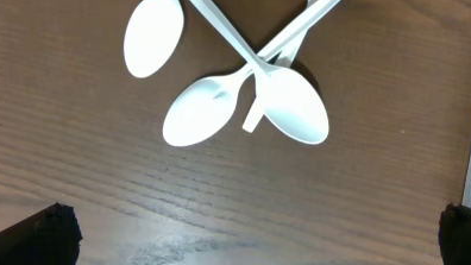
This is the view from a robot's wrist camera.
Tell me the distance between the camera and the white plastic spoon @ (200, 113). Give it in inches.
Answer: 10.7 inches.
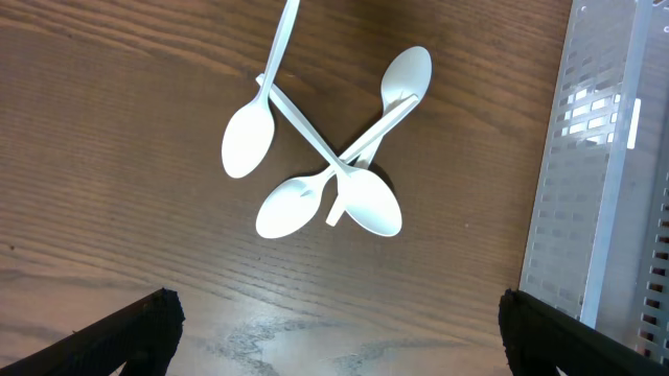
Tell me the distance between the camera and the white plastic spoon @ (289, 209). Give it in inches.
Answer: 10.7 inches.
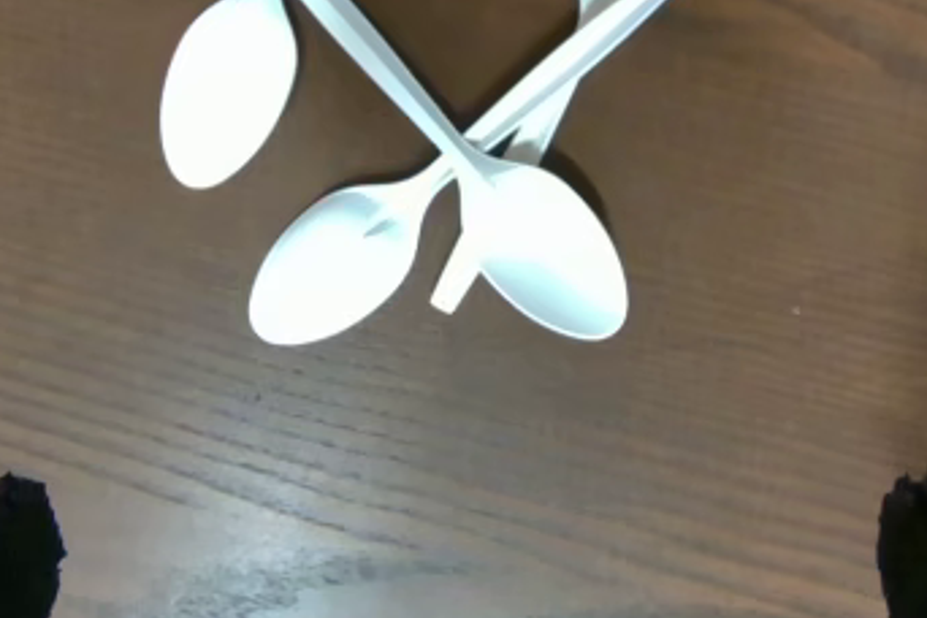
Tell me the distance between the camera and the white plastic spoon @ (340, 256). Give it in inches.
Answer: 10.7 inches.
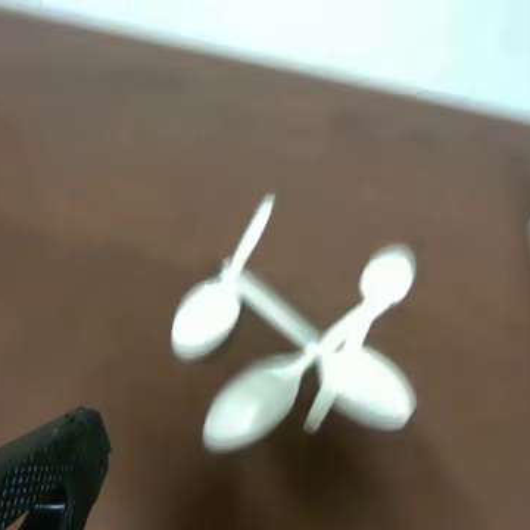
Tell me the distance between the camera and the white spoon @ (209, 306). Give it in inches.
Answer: 12.4 inches.
